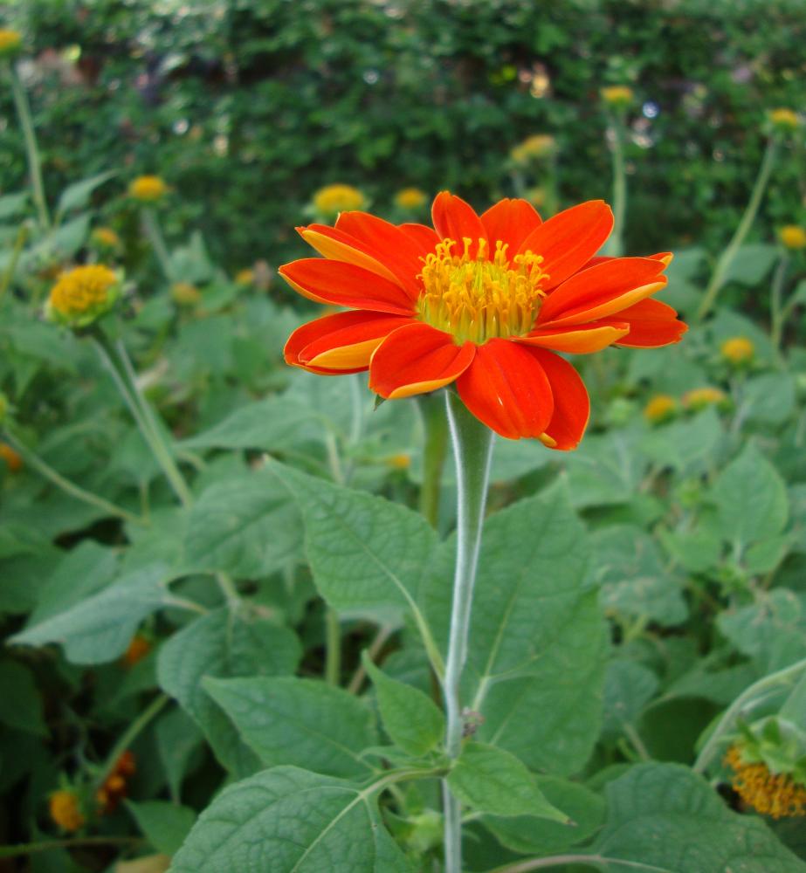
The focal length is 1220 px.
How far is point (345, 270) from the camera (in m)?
0.222
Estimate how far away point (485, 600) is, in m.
0.259
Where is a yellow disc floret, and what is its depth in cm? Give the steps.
Location: (479, 292)
Endpoints: (423, 290), (544, 293)
Size in the image = sqrt((544 - 423)**2 + (293 - 290)**2) = 121 px
Real size ~ 2.2 cm
Distance = focal length * real size / size in the image = 1220 * 2.2 / 121 = 22.2 cm
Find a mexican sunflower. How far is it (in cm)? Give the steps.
Location: (478, 310)
Endpoints: (279, 271), (685, 327)
Size in the image = sqrt((685 - 279)**2 + (327 - 271)**2) = 410 px
Real size ~ 7.4 cm
Distance = focal length * real size / size in the image = 1220 * 7.4 / 410 = 22.0 cm
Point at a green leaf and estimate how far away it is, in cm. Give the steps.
Location: (298, 722)
Endpoints: (202, 683), (373, 745)
Size in the image = sqrt((373 - 202)**2 + (745 - 683)**2) = 182 px
Real size ~ 3.8 cm
Distance = focal length * real size / size in the image = 1220 * 3.8 / 182 = 25.5 cm
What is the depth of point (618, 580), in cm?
33.4
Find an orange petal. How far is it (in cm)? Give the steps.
Location: (346, 285)
Endpoints: (279, 268), (410, 303)
Size in the image = sqrt((410 - 279)**2 + (303 - 268)**2) = 136 px
Real size ~ 2.5 cm
Distance = focal length * real size / size in the image = 1220 * 2.5 / 136 = 22.4 cm
